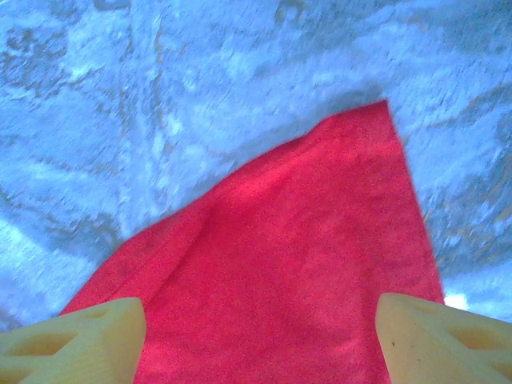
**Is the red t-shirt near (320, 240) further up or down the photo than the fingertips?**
up

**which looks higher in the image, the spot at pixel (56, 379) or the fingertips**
the fingertips

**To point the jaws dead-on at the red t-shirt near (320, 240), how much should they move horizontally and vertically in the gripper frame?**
right by 34 millimetres, down by 26 millimetres

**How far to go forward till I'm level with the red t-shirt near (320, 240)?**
75 millimetres

